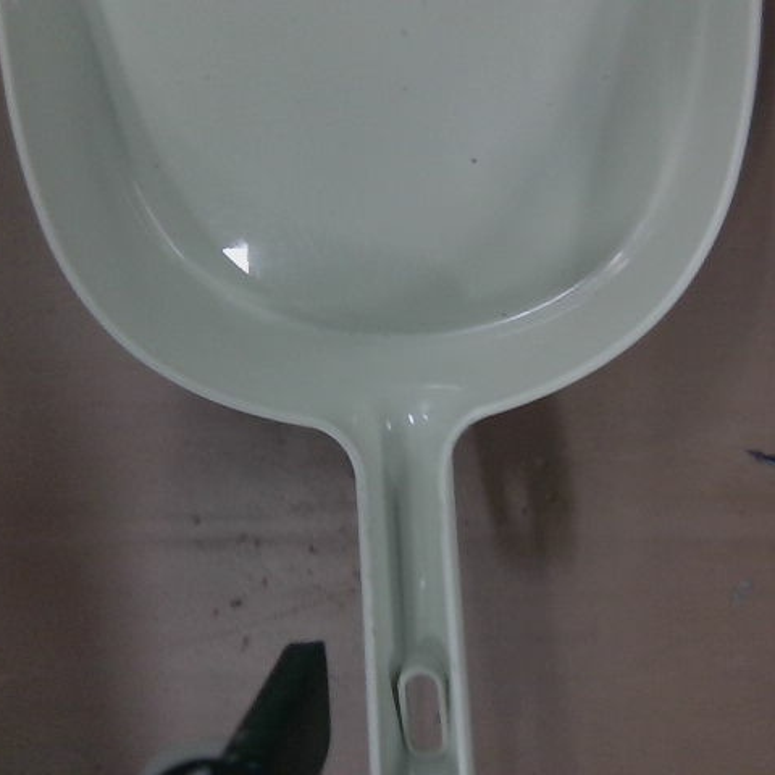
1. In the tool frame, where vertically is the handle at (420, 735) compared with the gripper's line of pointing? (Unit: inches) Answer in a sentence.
It's 2.4 inches down.
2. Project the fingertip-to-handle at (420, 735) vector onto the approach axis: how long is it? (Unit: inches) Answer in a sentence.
That'd be 2.8 inches.
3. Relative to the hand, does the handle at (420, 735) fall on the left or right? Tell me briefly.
Easy: left.
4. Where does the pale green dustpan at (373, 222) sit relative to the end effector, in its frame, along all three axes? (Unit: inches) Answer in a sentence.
2.3 inches left, 4.1 inches up and 5.0 inches forward to get there.
